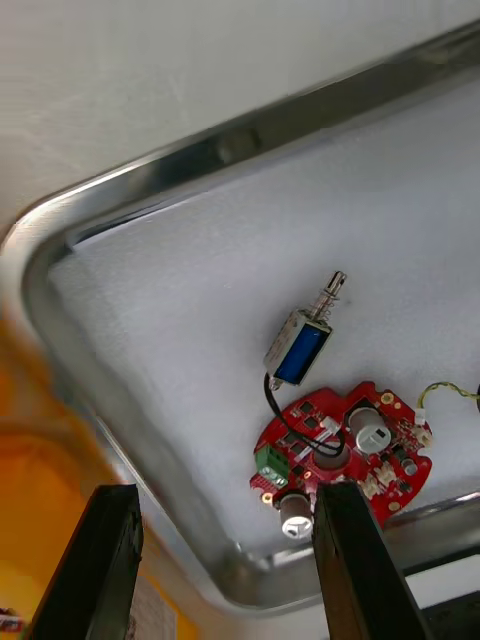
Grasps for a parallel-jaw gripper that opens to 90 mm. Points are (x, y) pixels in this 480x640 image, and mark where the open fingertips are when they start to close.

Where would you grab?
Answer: [[261, 320], [333, 352]]

